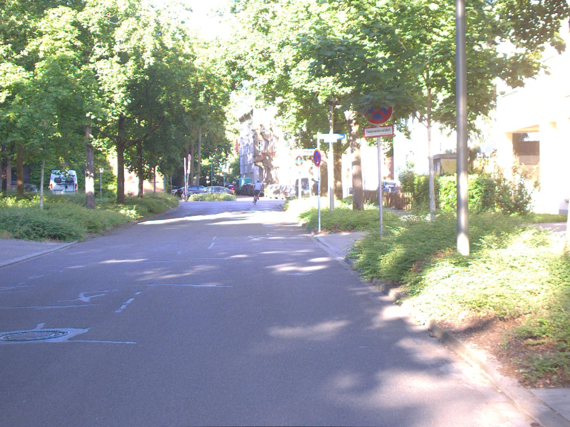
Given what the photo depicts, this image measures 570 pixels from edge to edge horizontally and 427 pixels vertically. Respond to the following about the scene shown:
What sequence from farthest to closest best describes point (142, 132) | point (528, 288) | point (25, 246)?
point (142, 132)
point (25, 246)
point (528, 288)

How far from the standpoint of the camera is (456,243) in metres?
17.7

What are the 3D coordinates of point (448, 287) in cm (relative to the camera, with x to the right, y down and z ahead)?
(187, 84, 1400)

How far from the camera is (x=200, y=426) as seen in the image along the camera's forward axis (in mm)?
7991

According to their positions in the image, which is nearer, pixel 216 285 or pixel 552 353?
pixel 552 353

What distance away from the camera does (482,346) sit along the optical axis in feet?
36.0

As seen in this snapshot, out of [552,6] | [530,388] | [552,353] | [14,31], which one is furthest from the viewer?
[14,31]

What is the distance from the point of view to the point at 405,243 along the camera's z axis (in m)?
19.5

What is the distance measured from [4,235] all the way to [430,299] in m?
22.1

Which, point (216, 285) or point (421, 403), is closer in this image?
point (421, 403)

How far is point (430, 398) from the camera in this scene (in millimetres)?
8986

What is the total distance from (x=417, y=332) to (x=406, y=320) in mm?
1131

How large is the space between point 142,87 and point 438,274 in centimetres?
4598

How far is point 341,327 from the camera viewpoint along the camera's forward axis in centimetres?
1320

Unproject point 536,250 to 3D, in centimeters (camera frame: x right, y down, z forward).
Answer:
(319, 47, 1554)

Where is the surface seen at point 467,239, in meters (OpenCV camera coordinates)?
(2.74, 0.38, 18.28)

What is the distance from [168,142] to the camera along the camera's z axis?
230 ft

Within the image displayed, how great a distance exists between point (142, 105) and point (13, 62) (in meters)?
16.0

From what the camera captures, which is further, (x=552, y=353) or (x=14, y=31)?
(x=14, y=31)

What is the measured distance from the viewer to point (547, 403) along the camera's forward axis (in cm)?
870

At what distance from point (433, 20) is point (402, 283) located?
7364mm

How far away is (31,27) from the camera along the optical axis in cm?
4684

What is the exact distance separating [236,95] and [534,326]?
159 ft
